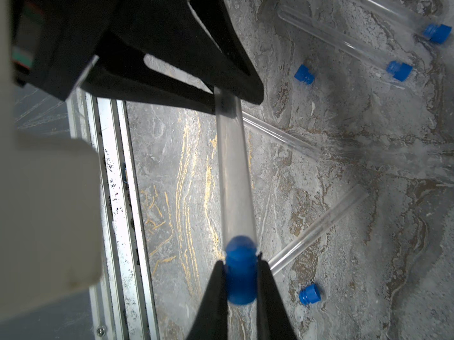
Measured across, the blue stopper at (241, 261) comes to 13mm.
